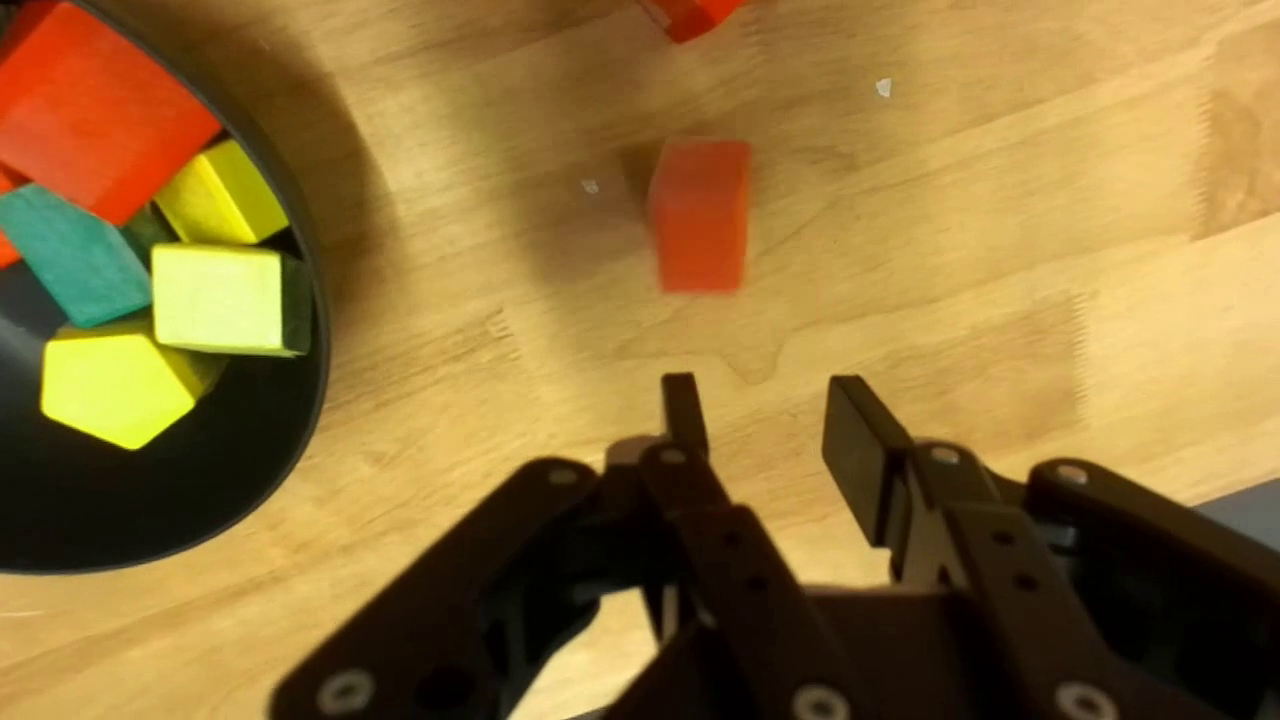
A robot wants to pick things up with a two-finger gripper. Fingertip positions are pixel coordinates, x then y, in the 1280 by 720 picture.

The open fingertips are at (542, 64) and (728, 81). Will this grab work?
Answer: No

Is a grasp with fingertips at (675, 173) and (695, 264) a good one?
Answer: No

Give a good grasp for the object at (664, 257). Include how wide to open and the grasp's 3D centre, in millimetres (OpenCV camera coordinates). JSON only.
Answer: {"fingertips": [[610, 217], [760, 211]], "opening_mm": 50, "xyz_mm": [14, -50, 242]}

